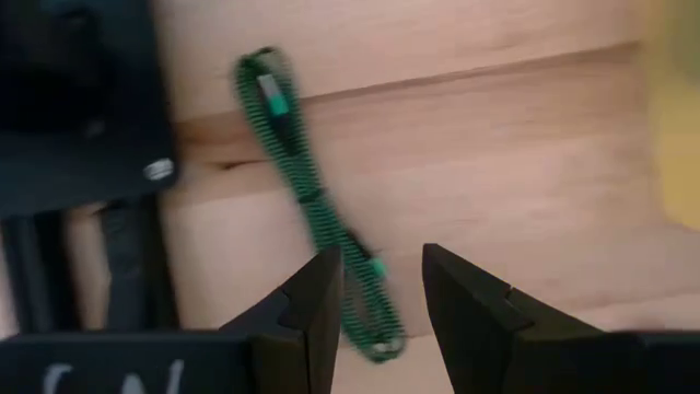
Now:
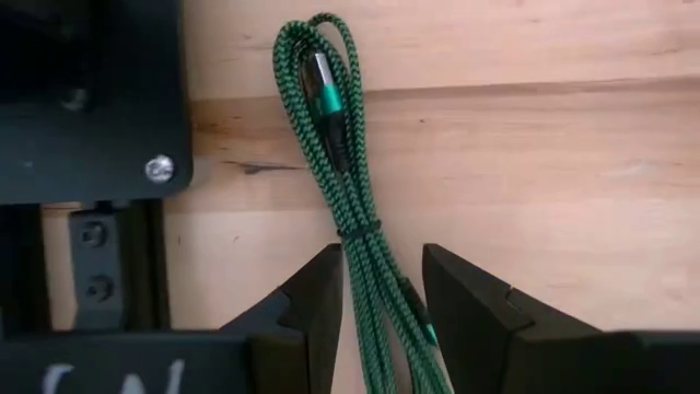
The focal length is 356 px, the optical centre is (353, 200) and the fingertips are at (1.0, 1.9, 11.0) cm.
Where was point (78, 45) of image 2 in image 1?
[93, 88]
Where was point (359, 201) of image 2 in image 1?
[308, 176]
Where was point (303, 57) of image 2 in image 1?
[255, 79]
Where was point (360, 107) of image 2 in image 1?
[300, 110]
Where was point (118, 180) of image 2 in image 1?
[123, 182]
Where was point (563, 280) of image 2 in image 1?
[469, 216]
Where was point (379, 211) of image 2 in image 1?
[324, 181]
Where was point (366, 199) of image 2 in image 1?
[314, 175]
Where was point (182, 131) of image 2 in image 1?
[168, 141]
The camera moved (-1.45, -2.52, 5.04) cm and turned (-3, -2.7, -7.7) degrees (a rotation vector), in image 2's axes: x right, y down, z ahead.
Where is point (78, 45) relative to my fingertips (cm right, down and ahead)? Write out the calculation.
In image 1: (93, 88)
Lens distortion: small
Without the rotation = (93, 88) rotated by (3, 2.7, 7.7) degrees = (131, 39)
Shift in x = 131 - 78 = 53 px
Pixels from centre = 131 - 353 = -222 px
Depth = (focal length * move right - pixels from centre * move ahead) / shift = (356 * (-1.45) - (-222) * 5.04) / 53 = (-516.2 - (-1118.88)) / 53 = 602.68 / 53 = 11.4 cm
Right of the camera = (x - centre x) * depth / focal length = (78 - 353) * 11.4 / 356 = -8.8 cm
Down from the camera = (y - centre y) * depth / focal length = (45 - 200) * 11.4 / 356 = -5.0 cm
Offset = (right, down, depth) - fingertips = (-8.8, -5.0, 11.4) - (1.0, 1.9, 11.0) = (-9.8, -6.9, 0.4) cm
Between the fingers? no
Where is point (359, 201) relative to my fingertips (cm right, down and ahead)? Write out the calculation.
In image 1: (308, 176)
Lens distortion: small
Without the rotation = (308, 176) rotated by (3, 2.7, 7.7) degrees = (330, 153)
Shift in y = 153 - 201 = -48 px
Pixels from centre = 153 - 200 = -47 px
Depth = (focal length * move down - pixels from centre * move ahead) / shift = (356 * (-2.52) - (-47) * 5.04) / (-48) = (-897.12 - (-236.88)) / (-48) = -660.24 / (-48) = 13.8 cm
Right of the camera = (x - centre x) * depth / focal length = (359 - 353) * 13.8 / 356 = 0.2 cm
Down from the camera = (y - centre y) * depth / focal length = (201 - 200) * 13.8 / 356 = 0.0 cm
Offset = (right, down, depth) - fingertips = (0.2, 0.0, 13.8) - (1.0, 1.9, 11.0) = (-0.8, -1.9, 2.8) cm
Between the fingers? no
